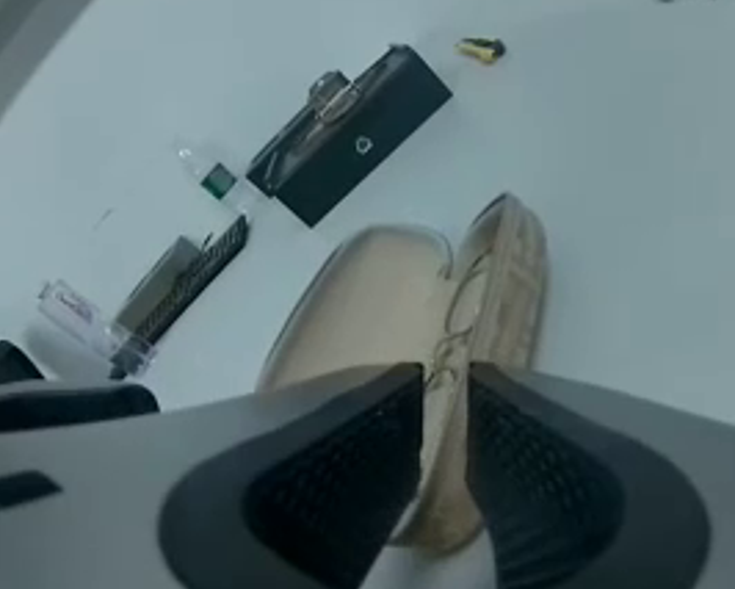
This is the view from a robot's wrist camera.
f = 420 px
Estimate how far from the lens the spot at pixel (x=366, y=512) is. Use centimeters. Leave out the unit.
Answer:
9.7
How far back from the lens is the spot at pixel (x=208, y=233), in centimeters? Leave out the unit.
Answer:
100.1
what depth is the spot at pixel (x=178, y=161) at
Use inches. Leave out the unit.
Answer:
35.5
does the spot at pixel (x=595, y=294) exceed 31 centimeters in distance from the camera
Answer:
No.
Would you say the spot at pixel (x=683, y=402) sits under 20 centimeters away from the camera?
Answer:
Yes.
